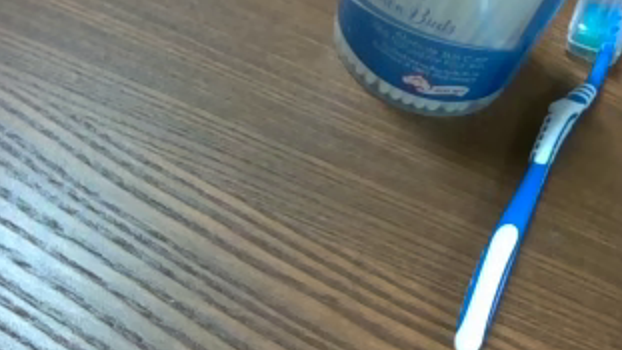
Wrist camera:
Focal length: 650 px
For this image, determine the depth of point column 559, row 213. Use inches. 9.2 inches
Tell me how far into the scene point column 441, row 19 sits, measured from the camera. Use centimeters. 20.9 centimeters
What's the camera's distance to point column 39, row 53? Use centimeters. 23.7 centimeters
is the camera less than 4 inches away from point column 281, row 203 no
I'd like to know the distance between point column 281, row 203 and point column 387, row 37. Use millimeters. 67 millimeters
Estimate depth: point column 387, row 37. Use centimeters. 22.5 centimeters
